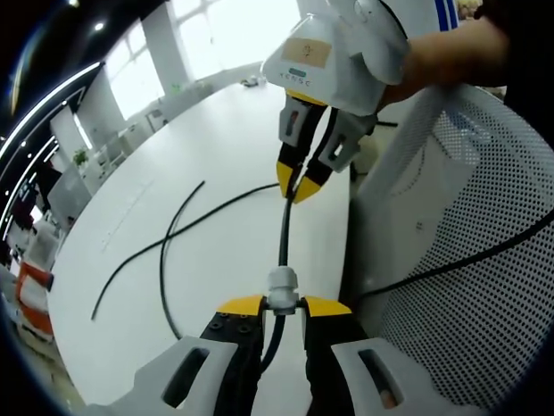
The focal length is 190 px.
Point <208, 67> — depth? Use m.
approx. 1.851 m
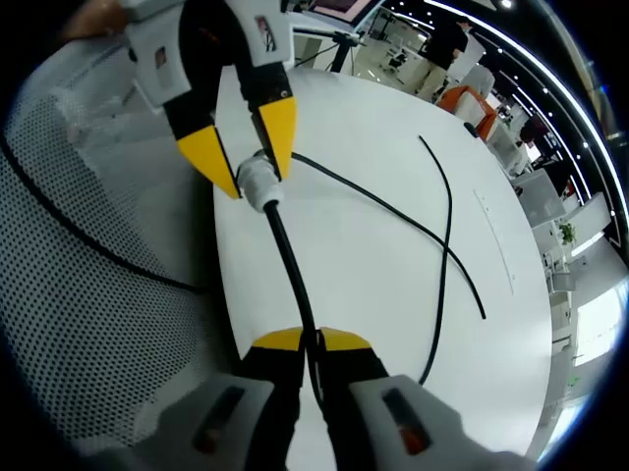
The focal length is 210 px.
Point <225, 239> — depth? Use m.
approx. 0.197 m
